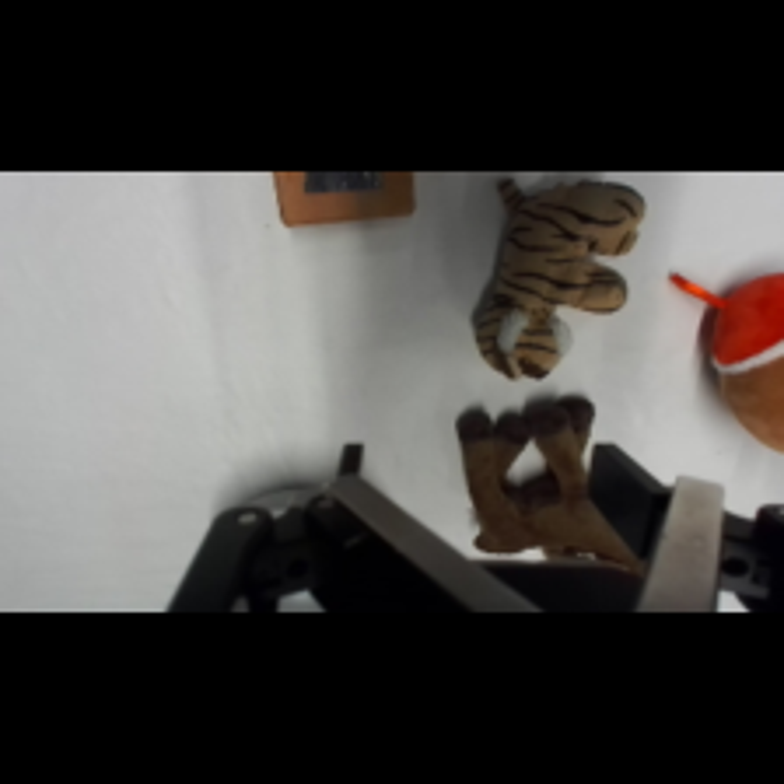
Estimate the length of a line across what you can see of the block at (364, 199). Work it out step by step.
Physical size: about 9.0 cm
Endpoints: (278, 199), (414, 199)
Apparent size = 414 - 278 = 136 px
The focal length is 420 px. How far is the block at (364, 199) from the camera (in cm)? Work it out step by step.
Distance = focal length * physical size / apparent size = 420 * 9.0 / 136 = 27.8 cm
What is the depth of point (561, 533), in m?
0.365
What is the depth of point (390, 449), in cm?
38.7
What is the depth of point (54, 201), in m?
0.311
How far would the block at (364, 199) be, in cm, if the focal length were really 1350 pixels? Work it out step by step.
Distance = focal length * physical size / apparent size = 1350 * 9.0 / 136 = 89.3 cm
